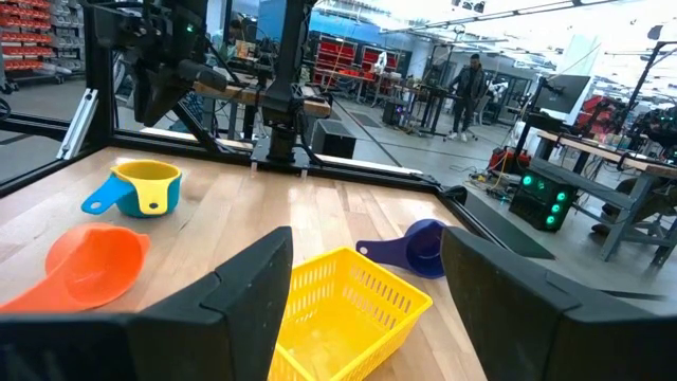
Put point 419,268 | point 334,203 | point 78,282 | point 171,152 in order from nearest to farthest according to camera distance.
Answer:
point 78,282, point 419,268, point 334,203, point 171,152

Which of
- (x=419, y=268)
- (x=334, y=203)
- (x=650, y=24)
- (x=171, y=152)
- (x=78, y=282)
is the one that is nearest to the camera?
(x=78, y=282)

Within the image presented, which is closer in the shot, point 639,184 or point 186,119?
point 186,119

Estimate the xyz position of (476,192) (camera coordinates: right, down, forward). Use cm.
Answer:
(151.6, 2.5, 374.7)

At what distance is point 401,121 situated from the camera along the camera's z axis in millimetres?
5298

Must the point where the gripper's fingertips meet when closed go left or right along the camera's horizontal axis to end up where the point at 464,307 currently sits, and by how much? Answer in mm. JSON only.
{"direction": "right", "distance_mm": 23}

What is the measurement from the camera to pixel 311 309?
0.35 meters

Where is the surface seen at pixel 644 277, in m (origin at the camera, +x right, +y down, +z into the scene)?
(2.310, 0.665, 2.549)

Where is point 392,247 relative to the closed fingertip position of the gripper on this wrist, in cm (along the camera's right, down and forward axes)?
(6.2, 5.8, 34.5)

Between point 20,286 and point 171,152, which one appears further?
point 171,152

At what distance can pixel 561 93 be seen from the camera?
3.40m

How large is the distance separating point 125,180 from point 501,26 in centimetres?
548.8

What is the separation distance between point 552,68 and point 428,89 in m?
1.69

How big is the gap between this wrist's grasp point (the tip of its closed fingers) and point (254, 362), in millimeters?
50

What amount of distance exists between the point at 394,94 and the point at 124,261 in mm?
5284

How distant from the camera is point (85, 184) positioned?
1.711ft

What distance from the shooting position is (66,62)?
4172 mm

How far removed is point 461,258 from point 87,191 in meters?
0.58

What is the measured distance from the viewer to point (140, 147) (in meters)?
0.69

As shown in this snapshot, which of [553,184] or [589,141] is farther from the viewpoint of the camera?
[553,184]

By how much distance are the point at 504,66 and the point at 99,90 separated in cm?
540.5

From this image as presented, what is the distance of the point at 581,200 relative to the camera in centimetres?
362.3

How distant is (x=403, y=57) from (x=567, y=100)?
2514mm

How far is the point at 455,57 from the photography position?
5.10m

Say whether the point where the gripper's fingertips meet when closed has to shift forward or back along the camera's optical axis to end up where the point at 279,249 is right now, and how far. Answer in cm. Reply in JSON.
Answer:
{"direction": "back", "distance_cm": 2.0}

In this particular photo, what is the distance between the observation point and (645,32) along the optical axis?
3595 mm

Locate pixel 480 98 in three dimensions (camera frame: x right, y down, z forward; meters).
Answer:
(2.097, -1.340, 5.018)
